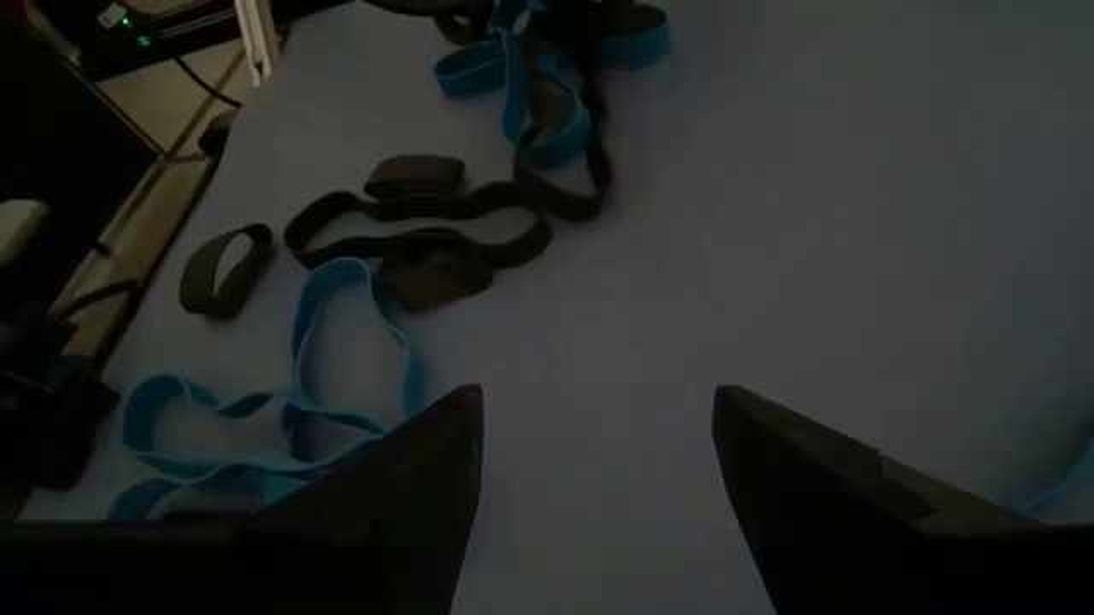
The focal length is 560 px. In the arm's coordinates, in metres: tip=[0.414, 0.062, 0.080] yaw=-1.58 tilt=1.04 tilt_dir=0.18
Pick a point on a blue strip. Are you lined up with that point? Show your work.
Blue strip: pixel (270, 477)
Where the gripper would land if it went straight down: (667, 527)
Offset right in the picture ≈ -0.135 m
Offset up in the picture ≈ 0.022 m
Picture right, in the arm's axes = (cos(yaw), sin(yaw)) = (cos(-1.58), sin(-1.58)) = (-0.009, -1.000)
Picture up, in the arm's axes = (-sin(yaw), cos(yaw)) = (1.000, -0.009)
Move = offset right × picture right + offset up × picture up = -0.135 × (-0.009, -1.000) + 0.022 × (1.000, -0.009) = (0.023, 0.135) m
Target = tip + move = (0.414, 0.062) + (0.023, 0.135) = (0.437, 0.197) m
Distance to move = √(0.023² + 0.135²) = 0.137 m
Lined up (within 0.02 m)? 0.137 ≥ 0.02, so no
